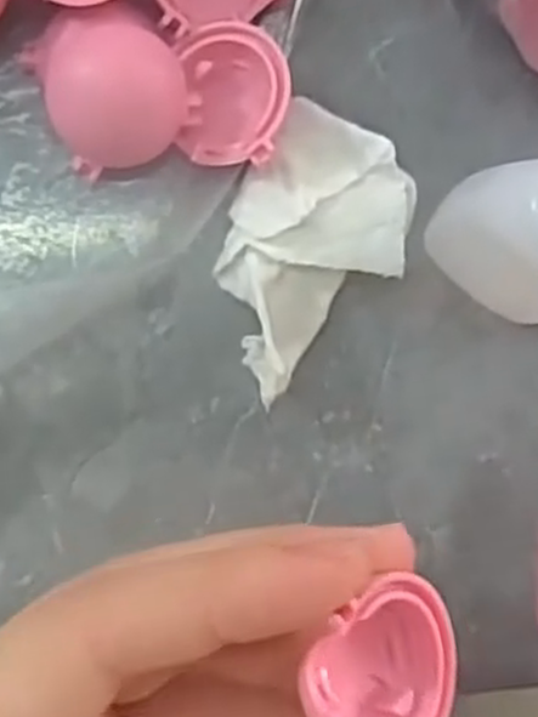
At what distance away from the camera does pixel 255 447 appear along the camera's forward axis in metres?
0.208

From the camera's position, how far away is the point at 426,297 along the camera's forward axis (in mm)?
215

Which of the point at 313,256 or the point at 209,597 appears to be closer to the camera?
the point at 209,597

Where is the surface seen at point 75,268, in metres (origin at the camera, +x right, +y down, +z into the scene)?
(-0.043, -0.020, 0.202)

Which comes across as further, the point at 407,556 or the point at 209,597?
the point at 407,556

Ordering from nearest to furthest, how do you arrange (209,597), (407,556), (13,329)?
(209,597) → (407,556) → (13,329)

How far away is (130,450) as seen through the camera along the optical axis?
0.204m

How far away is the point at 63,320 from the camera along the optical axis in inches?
7.93

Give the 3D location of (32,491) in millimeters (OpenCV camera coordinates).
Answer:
(-52, 29, 201)

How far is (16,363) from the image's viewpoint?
0.200 meters

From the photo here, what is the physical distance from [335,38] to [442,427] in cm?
9.3

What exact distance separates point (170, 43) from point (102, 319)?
6.1 centimetres

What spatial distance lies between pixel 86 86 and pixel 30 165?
2.3 cm

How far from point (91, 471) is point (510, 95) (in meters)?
0.130

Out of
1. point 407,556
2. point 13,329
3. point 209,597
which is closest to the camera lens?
point 209,597

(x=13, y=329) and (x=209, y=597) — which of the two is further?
(x=13, y=329)

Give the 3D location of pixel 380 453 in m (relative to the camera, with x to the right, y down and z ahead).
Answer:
(0.025, 0.021, 0.213)

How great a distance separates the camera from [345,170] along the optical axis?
0.204 meters

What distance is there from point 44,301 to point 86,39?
0.056m

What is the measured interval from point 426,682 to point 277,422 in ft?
0.239

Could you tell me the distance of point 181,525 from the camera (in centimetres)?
20.5

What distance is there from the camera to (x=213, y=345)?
0.207m

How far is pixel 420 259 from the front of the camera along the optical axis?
0.214 meters
